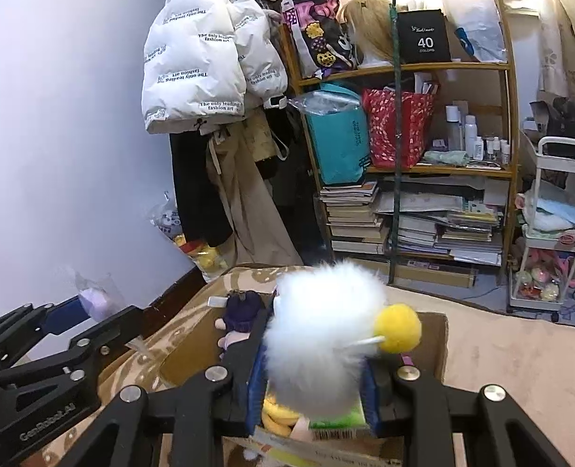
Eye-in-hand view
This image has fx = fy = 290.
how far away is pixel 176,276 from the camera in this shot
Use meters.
1.278 meters
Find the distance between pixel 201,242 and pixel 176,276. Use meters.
0.298 meters
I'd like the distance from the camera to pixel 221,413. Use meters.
0.064 meters
